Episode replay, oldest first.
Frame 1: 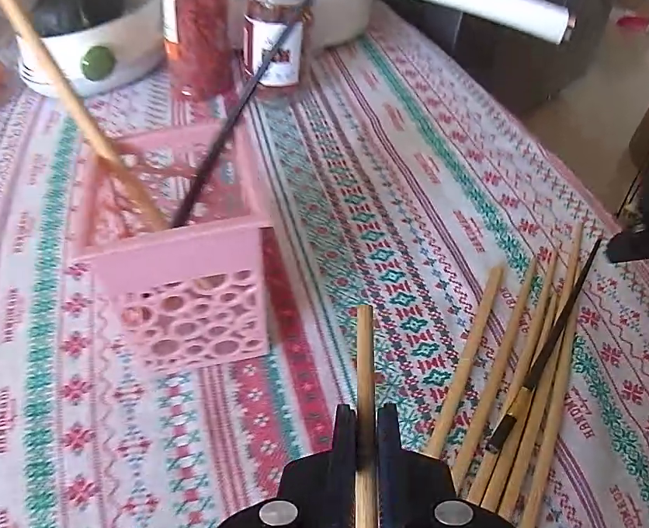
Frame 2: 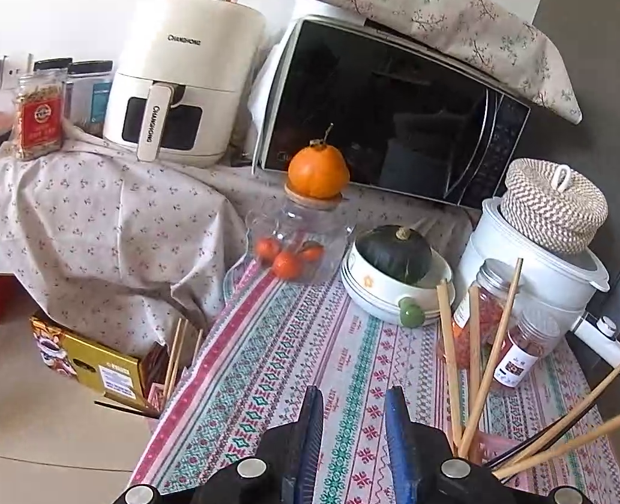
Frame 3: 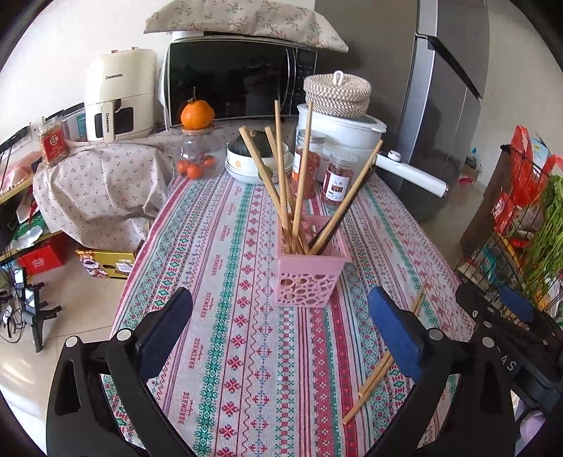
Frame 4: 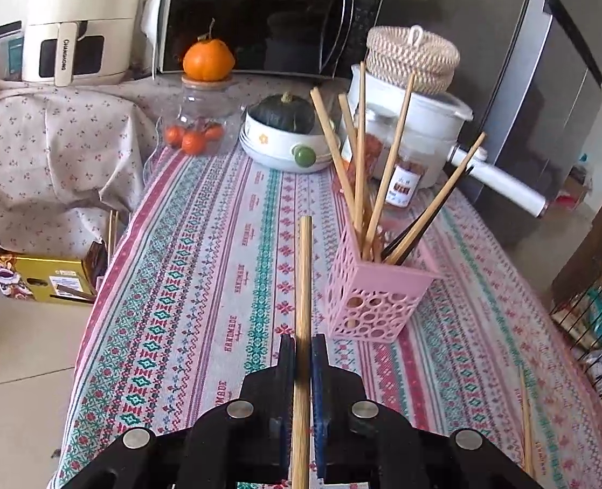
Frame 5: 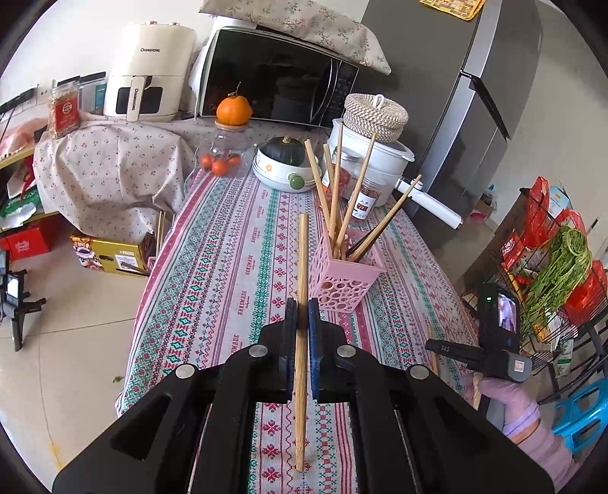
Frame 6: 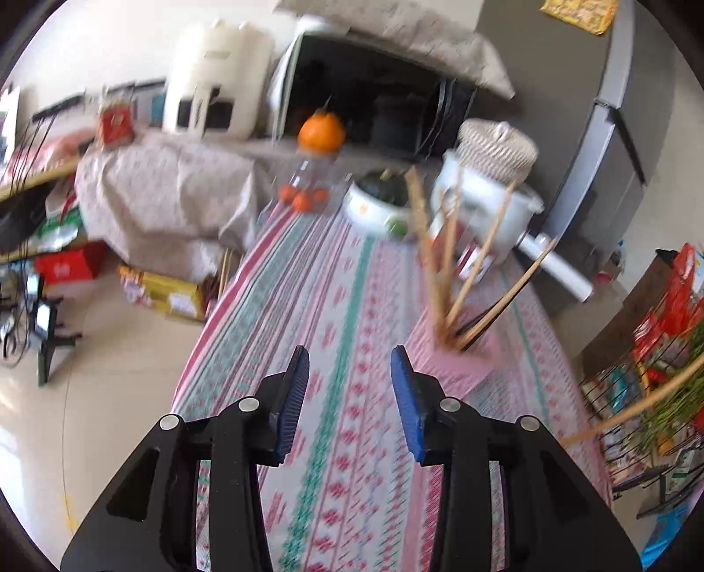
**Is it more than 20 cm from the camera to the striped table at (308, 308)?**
yes

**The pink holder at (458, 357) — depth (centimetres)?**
21.7 cm

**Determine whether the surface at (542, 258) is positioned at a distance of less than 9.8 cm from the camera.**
no

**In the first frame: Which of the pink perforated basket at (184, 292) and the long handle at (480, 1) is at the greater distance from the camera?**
the long handle

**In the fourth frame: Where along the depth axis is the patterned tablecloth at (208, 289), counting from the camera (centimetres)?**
32.8 cm

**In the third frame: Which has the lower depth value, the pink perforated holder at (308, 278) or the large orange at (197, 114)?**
the pink perforated holder

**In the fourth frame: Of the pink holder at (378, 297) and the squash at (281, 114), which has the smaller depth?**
the pink holder

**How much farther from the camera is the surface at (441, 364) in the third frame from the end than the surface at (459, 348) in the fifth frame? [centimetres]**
10.5 cm

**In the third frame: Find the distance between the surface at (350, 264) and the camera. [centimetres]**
34.6 cm

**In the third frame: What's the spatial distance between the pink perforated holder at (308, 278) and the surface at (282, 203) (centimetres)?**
8.8 cm

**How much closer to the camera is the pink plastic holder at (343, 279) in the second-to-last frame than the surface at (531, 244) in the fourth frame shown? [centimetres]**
99.4 cm

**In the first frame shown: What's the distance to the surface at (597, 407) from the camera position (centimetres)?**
23.1 cm

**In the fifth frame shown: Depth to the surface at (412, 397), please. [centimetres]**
5.2 cm

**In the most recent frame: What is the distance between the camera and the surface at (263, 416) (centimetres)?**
7.5 cm

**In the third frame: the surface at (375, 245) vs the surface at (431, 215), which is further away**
the surface at (431, 215)

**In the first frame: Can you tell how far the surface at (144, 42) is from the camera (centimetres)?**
39.0 cm

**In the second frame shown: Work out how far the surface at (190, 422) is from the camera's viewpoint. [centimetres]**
30.8 cm

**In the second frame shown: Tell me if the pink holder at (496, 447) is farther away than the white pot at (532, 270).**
no

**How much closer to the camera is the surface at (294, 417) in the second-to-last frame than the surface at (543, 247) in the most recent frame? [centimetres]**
25.3 cm

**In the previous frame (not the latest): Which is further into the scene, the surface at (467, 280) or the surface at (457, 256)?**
the surface at (457, 256)

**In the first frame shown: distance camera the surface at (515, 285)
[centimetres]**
29.3 cm

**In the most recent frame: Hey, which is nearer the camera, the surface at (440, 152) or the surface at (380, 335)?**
the surface at (380, 335)

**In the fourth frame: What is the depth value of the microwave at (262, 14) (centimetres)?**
51.8 cm

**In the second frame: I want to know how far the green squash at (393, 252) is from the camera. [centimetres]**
49.3 cm

